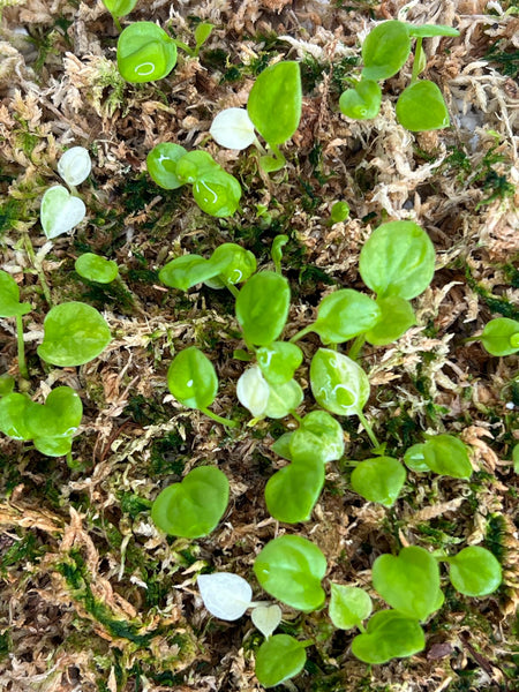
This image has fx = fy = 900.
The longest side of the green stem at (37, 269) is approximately 0.7 inches.
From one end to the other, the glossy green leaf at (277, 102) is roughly 0.7 inches.
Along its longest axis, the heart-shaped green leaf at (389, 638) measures 0.5 inches.
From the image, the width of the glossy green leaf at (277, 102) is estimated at 0.4 inches.
